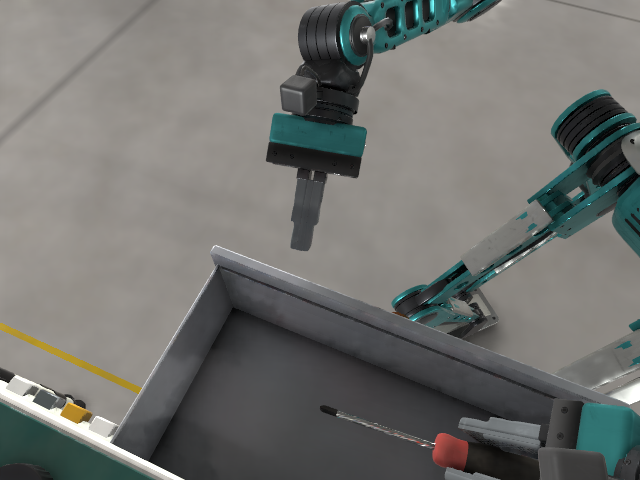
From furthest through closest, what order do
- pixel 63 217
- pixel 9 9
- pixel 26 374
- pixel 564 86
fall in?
pixel 9 9 → pixel 564 86 → pixel 63 217 → pixel 26 374

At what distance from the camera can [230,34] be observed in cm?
175.6

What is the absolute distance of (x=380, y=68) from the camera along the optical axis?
167.6 cm

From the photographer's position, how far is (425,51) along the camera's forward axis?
1.74 m

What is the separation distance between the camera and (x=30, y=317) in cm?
111.2

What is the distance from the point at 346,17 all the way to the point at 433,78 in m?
1.39

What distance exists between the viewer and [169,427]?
47.7cm

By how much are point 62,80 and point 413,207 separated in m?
1.36

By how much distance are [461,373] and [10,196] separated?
142.2cm

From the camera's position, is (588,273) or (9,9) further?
(9,9)

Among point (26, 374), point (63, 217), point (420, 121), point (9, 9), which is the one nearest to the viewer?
point (26, 374)

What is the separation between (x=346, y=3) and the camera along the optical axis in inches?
15.77

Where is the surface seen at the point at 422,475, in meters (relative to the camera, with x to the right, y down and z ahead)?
(0.111, 0.254, 0.461)

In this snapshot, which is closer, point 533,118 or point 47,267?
point 47,267

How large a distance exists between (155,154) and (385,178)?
76.2 cm

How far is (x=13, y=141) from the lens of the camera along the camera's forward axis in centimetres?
142.0

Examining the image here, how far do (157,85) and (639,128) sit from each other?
1.51m

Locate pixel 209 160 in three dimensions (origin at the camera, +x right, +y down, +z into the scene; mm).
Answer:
(-364, -262, 1406)

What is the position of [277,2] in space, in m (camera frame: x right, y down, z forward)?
(-0.188, -1.049, 1.886)

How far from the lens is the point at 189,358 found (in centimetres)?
46.9

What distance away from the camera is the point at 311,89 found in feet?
1.16

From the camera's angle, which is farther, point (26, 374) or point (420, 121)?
point (420, 121)

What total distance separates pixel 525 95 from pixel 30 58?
6.225ft
